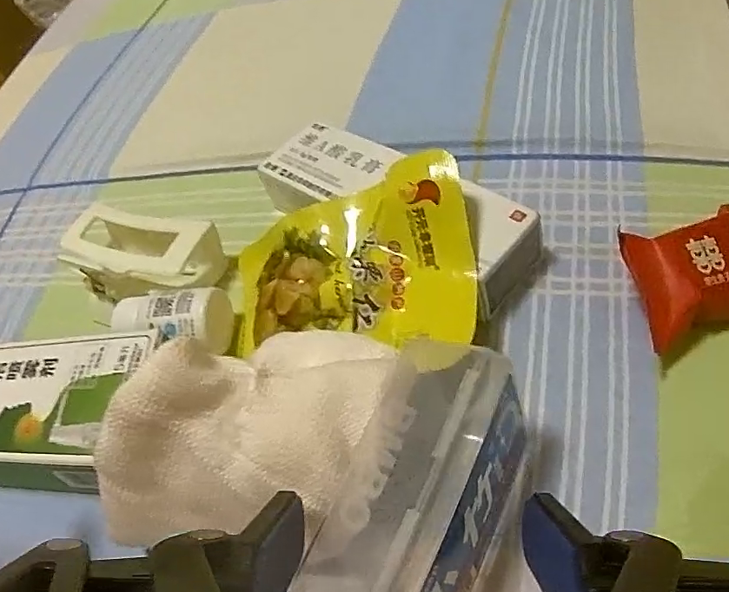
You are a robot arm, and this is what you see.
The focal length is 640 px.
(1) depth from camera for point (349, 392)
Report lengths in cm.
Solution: Somewhere near 17.7 cm.
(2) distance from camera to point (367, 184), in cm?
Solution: 26.4 cm, roughly.
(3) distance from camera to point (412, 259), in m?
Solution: 0.234 m or so.
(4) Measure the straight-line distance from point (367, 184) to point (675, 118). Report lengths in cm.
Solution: About 15.2 cm apart.
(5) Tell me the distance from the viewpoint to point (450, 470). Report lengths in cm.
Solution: Estimated at 15.3 cm.
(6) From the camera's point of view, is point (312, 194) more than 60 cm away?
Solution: no
